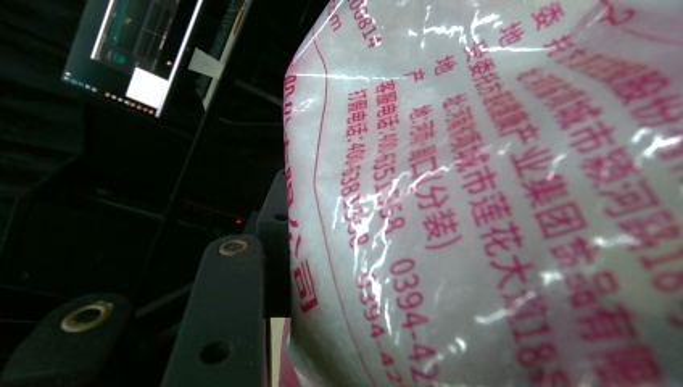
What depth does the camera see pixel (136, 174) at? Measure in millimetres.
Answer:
1611 millimetres.
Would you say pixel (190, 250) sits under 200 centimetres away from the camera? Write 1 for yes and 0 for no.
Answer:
1
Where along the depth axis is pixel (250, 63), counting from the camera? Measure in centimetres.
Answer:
Its depth is about 150.4 centimetres.
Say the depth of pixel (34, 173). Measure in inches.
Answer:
I'd estimate 65.7 inches.
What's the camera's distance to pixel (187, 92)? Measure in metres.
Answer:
It's about 1.425 metres away.
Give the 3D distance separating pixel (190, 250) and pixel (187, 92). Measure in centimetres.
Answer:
Somewhere around 64.5 centimetres.
